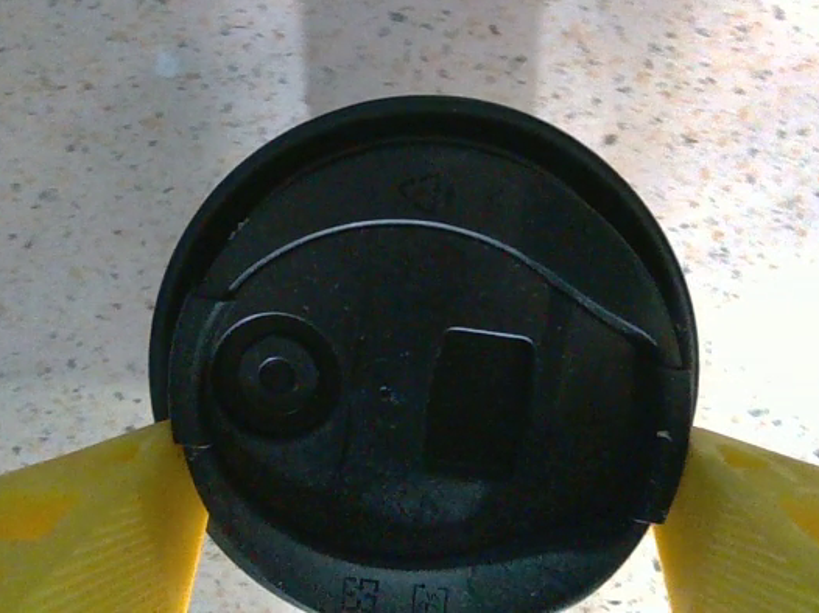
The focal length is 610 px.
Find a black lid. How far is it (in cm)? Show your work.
Position in the image: (424, 349)
Endpoints: (151, 354), (696, 354)
Size in pixels = 696 - 151 = 545 px
Actual size: about 8.1 cm
Distance from the camera = focal length * actual size / size in pixels = 610 * 8.1 / 545 = 9.1 cm
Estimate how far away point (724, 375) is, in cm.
18.7
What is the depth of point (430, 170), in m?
0.086
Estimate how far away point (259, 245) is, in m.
0.086
